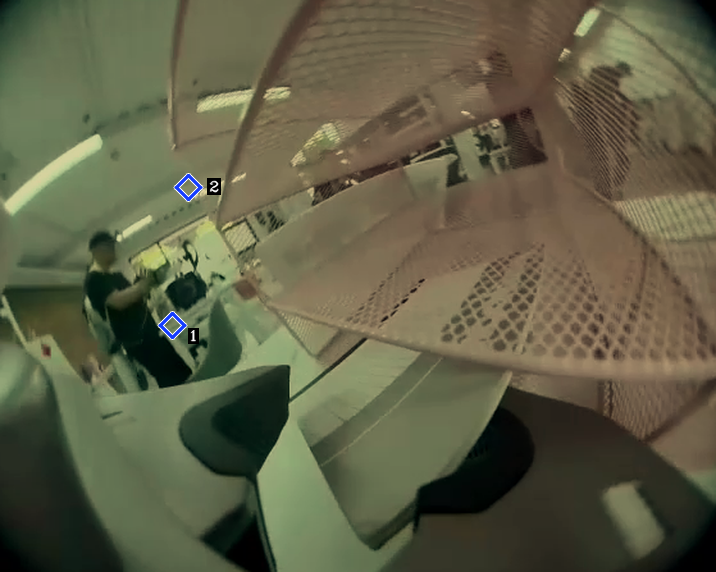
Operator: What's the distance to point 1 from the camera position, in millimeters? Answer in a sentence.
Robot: Point 1 sits about 877 millimetres away.
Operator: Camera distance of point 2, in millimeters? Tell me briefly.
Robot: Depth: 2735 millimetres.
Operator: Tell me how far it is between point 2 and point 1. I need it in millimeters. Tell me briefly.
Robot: Straight line: 3566 millimetres.
